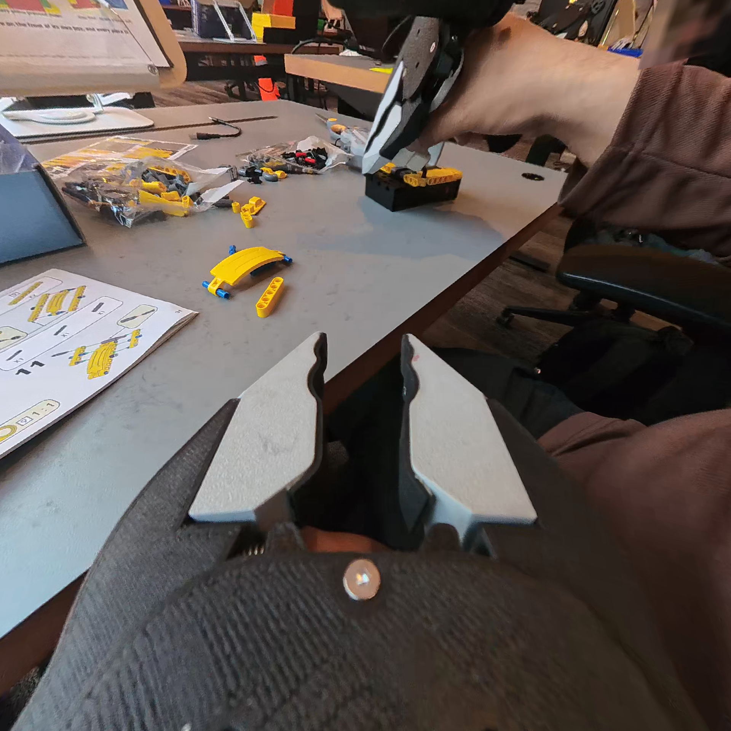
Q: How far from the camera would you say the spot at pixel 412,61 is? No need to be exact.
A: It's 24cm away.
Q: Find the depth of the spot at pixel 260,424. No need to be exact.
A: That's 8cm.
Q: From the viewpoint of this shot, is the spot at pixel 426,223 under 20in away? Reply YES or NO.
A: YES.
